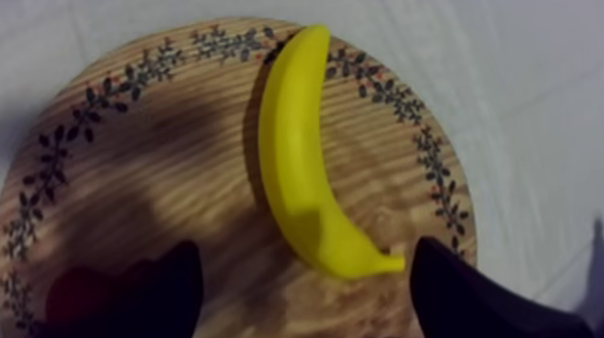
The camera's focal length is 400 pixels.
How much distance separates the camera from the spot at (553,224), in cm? 31.8 cm.
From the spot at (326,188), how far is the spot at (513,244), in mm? 190 mm.
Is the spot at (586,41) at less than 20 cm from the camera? No.
